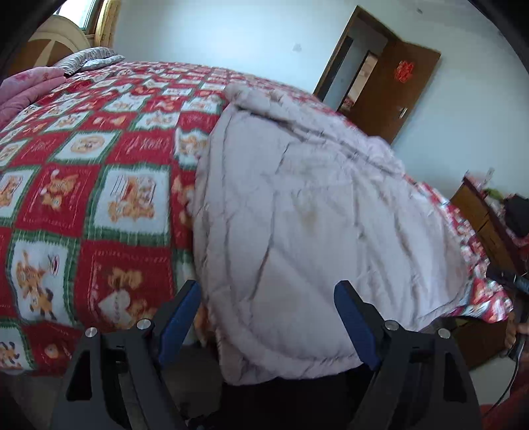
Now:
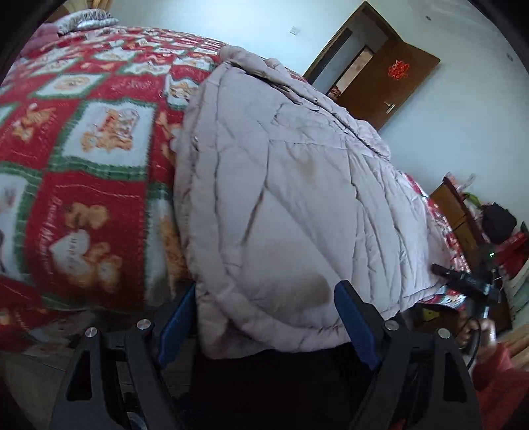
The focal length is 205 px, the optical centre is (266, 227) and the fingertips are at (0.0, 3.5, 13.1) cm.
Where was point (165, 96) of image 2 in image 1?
[177, 157]
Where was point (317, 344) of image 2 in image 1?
[320, 372]
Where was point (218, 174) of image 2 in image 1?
[228, 241]
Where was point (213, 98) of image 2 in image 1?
[219, 157]
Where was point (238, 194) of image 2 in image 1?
[246, 257]
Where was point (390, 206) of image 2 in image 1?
[401, 231]
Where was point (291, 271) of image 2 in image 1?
[292, 317]
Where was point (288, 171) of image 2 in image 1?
[291, 225]
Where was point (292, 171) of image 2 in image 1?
[295, 223]
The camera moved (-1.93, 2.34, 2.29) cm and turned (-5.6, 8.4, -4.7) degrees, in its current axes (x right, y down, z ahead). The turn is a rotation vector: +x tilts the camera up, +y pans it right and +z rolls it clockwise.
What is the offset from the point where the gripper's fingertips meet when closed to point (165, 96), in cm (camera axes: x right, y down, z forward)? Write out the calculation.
Same point in image 1: (177, 157)
Lens distortion: too large to triangulate
Depth ≈ 14.9 cm
Right of the camera ≈ -9.7 cm
Down from the camera ≈ -12.6 cm
From the fingertips = (right, down, depth) − fingertips = (-9.7, -12.6, 14.9) − (0.0, 3.5, 13.1) = (-9.7, -16.1, 1.8) cm
Between the fingers? no
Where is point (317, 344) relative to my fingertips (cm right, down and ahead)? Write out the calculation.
Same point in image 1: (320, 372)
Lens distortion: too large to triangulate
Depth ≈ 11.2 cm
Right of the camera ≈ 3.3 cm
Down from the camera ≈ 7.5 cm
From the fingertips = (right, down, depth) − fingertips = (3.3, 7.5, 11.2) − (0.0, 3.5, 13.1) = (3.3, 4.0, -1.9) cm
Between the fingers? no
